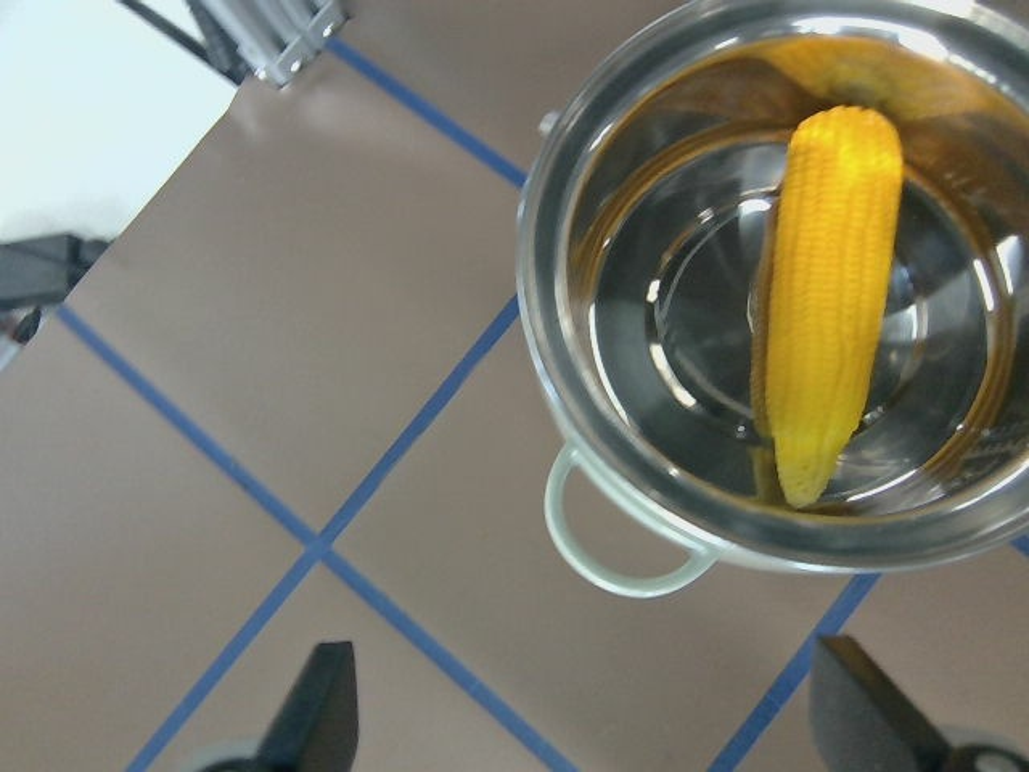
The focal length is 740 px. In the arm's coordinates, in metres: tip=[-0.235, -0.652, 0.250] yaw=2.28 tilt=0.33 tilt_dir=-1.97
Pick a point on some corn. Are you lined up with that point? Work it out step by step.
Corn: at (844, 161)
Going straight down, the gripper lands at: (614, 582)
Gap right in the picture ~ 0.108 m
Gap up in the picture ~ 0.181 m
Picture right, in the arm's axes = (cos(yaw), sin(yaw)) = (cos(2.28), sin(2.28)) = (-0.651, 0.759)
Picture up, in the arm's axes = (-sin(yaw), cos(yaw)) = (-0.759, -0.651)
Move = gap right * picture right + gap up * picture up = 0.108 * (-0.651, 0.759) + 0.181 * (-0.759, -0.651) = (-0.208, -0.036) m
Goal = tip + move = (-0.235, -0.652) + (-0.208, -0.036) = (-0.443, -0.688) m
Length of the move = sqrt((-0.208)**2 + (-0.036)**2) = 0.211 m
Lined up (within 0.02 m)? 0.211 >= 0.02, so no
